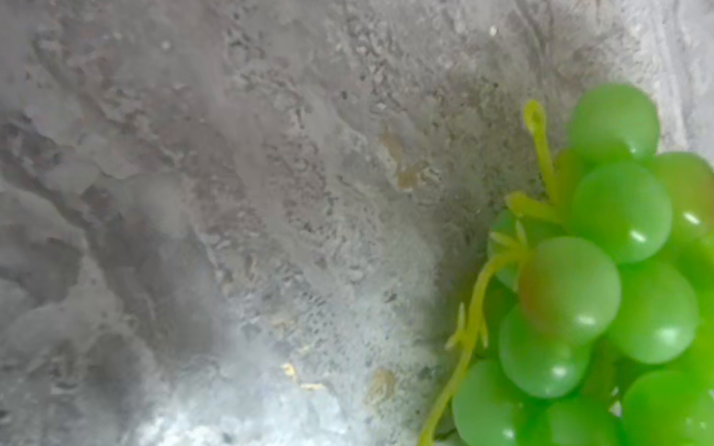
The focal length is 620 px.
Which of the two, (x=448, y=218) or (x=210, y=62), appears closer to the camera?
(x=210, y=62)

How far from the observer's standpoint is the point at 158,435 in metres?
0.126

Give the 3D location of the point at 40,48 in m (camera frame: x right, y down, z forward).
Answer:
(-0.048, -0.026, 0.105)

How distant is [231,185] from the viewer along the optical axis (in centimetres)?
12.1

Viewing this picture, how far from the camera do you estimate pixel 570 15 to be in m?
0.141

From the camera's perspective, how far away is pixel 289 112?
0.399 feet

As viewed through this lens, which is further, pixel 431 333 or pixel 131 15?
pixel 431 333

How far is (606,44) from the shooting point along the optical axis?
14.7cm

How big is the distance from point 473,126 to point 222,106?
0.179 ft

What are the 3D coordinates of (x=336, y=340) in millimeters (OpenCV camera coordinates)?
(-3, 23, 136)

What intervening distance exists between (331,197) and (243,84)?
0.027m

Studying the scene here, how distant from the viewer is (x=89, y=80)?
10.8cm

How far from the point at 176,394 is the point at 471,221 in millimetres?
69

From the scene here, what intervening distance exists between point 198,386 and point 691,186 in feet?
0.340

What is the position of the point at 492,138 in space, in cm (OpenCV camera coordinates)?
(3.2, -1.9, 14.0)

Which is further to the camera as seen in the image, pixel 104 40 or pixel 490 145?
pixel 490 145

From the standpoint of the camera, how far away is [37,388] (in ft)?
0.382

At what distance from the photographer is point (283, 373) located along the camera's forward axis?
0.133 meters

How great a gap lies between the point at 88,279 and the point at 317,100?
0.049 m

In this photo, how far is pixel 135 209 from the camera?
0.115 meters

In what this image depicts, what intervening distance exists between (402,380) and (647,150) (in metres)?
0.073
